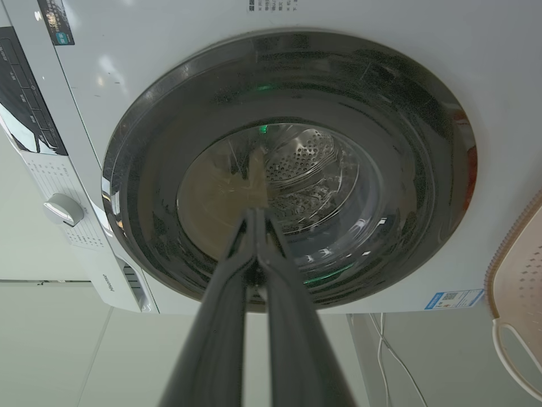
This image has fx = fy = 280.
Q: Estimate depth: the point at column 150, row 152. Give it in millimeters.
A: Around 311 mm.
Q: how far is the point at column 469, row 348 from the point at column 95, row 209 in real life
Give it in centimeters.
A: Close to 87.6 cm.
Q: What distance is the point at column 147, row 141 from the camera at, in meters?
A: 0.300 m, roughly.
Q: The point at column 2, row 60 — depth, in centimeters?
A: 29.4 cm.
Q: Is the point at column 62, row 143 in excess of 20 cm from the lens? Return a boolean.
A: True
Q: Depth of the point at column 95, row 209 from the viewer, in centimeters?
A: About 41.8 cm from the camera.
